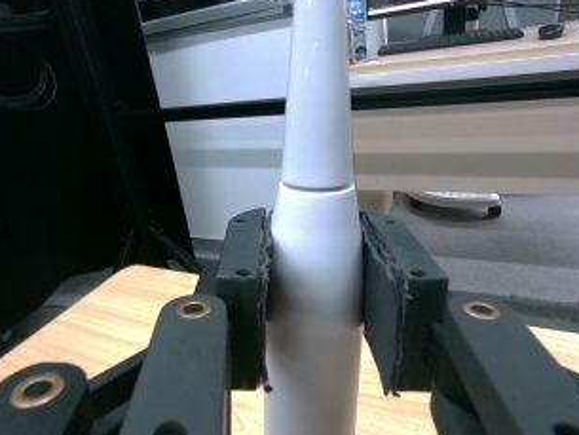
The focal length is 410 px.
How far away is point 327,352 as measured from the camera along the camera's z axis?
0.095 meters

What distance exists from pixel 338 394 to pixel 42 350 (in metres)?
0.475

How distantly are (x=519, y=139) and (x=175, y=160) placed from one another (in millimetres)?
1196

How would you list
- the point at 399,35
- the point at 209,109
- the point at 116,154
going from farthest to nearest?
the point at 399,35, the point at 116,154, the point at 209,109

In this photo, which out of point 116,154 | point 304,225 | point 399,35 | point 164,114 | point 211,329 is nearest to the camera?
point 211,329

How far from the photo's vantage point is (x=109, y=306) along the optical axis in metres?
0.522

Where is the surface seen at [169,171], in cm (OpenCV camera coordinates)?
(-42.6, -16.2, 145.8)

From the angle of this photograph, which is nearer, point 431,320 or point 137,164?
point 431,320

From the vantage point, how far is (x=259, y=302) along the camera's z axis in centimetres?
7.8

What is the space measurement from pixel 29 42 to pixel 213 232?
914 millimetres

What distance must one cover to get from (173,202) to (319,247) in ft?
4.882

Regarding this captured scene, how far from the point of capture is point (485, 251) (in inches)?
59.03

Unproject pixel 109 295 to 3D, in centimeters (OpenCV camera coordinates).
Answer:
(-24.3, 10.5, 54.7)

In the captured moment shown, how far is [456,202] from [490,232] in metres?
0.174

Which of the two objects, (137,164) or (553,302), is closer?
(553,302)

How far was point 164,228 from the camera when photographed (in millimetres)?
1568

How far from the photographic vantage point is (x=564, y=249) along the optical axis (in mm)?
1439

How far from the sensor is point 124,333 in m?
0.466

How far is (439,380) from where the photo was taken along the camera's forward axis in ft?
0.243

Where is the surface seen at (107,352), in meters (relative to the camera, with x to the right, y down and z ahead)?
(-0.198, 0.147, 0.441)

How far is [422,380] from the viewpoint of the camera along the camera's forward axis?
0.079m

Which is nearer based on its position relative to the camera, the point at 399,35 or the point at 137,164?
the point at 137,164

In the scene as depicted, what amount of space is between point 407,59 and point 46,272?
1.341 m
